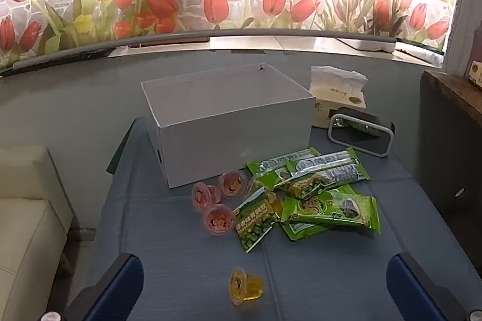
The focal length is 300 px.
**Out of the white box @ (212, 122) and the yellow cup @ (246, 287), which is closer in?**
The yellow cup

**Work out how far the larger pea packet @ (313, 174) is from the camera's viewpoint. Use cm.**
46.5 cm

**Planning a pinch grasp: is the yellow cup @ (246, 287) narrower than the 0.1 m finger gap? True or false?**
True

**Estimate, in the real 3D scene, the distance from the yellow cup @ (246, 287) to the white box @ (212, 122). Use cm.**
24.9 cm

